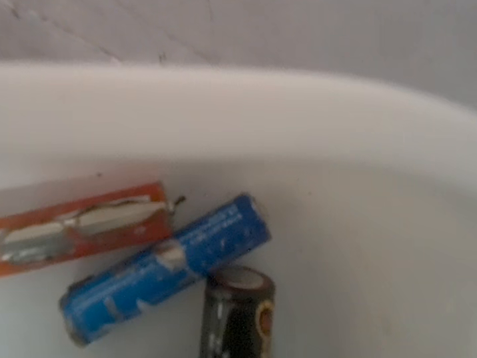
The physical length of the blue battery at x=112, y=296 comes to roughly 4.2 cm.
